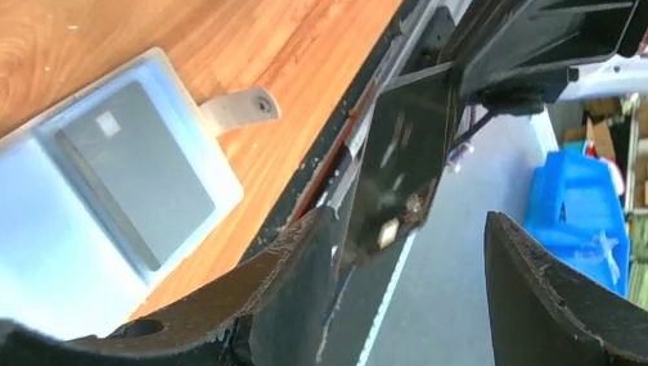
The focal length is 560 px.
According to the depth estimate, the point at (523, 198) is 804 millimeters from the camera.
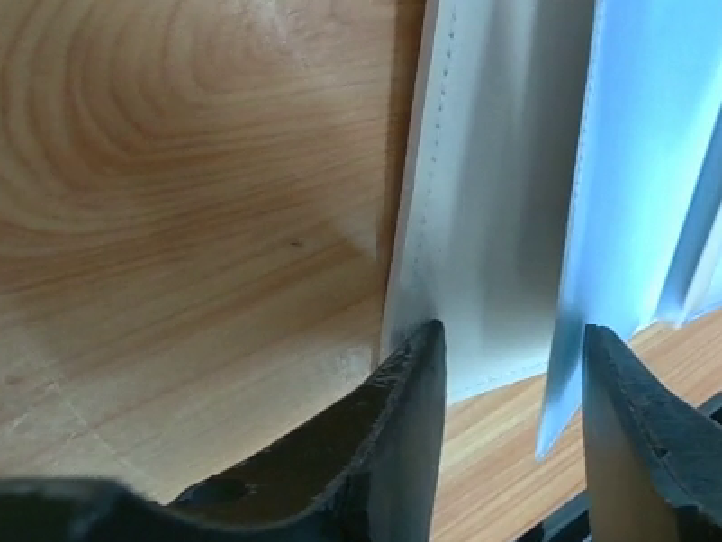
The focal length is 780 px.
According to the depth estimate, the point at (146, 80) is 102 millimeters from the camera.
